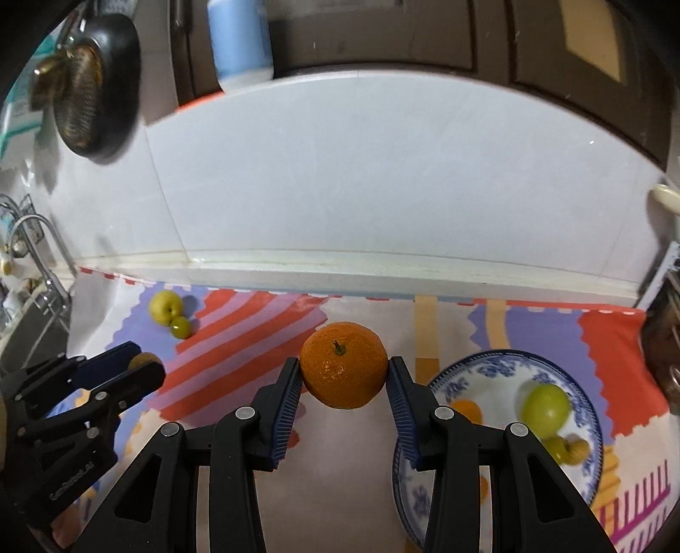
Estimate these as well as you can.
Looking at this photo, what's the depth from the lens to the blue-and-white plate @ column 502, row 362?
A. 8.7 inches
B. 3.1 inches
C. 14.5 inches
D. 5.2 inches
A
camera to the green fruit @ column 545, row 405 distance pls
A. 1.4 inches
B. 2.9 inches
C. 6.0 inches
C
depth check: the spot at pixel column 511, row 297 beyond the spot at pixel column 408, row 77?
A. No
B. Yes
B
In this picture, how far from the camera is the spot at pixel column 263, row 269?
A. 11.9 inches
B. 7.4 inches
A
